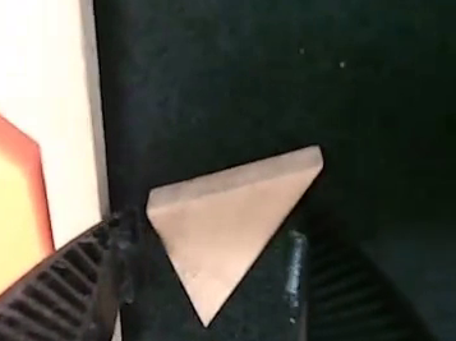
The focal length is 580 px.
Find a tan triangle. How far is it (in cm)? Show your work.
Position in the image: (228, 217)
Endpoints: (185, 180), (268, 241)
Size in the image = √((268 - 185)² + (241 - 180)²) = 103 px
Real size ≈ 2.1 cm
Depth = focal length · real size / size in the image = 580 · 2.1 / 103 = 11.8 cm
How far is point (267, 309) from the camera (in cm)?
13.7
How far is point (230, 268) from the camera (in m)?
0.126
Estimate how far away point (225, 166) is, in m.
0.118
